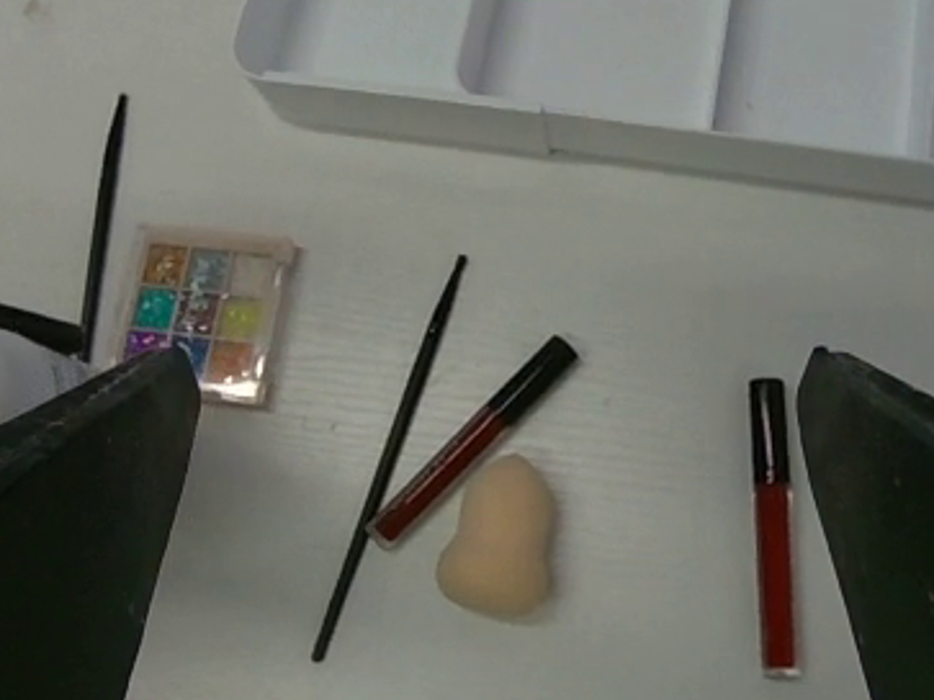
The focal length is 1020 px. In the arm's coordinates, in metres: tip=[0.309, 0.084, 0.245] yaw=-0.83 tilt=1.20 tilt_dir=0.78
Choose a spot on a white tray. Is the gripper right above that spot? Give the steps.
White tray: pixel (654, 140)
Going straight down, the gripper lands at: (584, 502)
Error right in the image ≈ 0.034 m
Error up in the image ≈ 0.133 m
Image right, in the arm's axes = (cos(yaw), sin(yaw)) = (cos(-0.83), sin(-0.83)) = (0.675, -0.738)
Image up, in the arm's axes = (-sin(yaw), cos(yaw)) = (0.738, 0.675)
Move = error right · image right + error up · image up = 0.034 · (0.675, -0.738) + 0.133 · (0.738, 0.675) = (0.121, 0.065) m
Goal = tip + move = (0.309, 0.084) + (0.121, 0.065) = (0.430, 0.149) m
Length of the move = √(0.121² + 0.065²) = 0.137 m
Lined up (within 0.02 m)? 0.137 ≥ 0.02, so no
